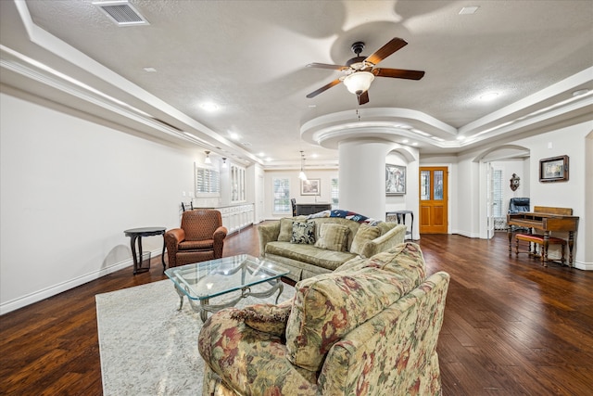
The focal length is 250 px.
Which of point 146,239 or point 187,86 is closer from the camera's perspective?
point 187,86

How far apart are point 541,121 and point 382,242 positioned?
3.91m

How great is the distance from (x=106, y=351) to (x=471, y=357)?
283 centimetres

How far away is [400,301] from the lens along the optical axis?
1.04 m

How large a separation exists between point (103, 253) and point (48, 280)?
30.2 inches

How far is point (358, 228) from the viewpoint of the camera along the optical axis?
3.36 m

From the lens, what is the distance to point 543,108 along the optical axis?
12.6 ft

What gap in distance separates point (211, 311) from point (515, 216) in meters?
5.75

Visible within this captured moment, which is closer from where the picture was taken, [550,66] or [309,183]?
[550,66]

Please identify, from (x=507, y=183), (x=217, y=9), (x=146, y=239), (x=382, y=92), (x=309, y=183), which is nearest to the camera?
(x=217, y=9)

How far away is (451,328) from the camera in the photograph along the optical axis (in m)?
2.30

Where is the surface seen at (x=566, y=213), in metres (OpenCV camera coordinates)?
(4.49, 0.26, 4.18)

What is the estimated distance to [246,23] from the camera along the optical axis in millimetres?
2152

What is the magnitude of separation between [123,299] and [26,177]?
5.79 ft

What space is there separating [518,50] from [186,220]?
4859 mm

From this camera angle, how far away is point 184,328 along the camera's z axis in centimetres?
228

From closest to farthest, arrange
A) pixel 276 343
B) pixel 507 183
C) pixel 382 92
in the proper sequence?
pixel 276 343
pixel 382 92
pixel 507 183

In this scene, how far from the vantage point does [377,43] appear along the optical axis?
2457 millimetres

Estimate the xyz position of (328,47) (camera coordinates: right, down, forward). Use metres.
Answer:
(0.32, -1.50, 2.51)

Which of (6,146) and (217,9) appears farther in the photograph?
(6,146)

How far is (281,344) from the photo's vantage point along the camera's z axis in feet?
3.42

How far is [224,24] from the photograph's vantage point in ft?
7.11

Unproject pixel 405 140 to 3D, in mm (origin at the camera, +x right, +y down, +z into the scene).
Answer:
(2395, -1264, 5527)
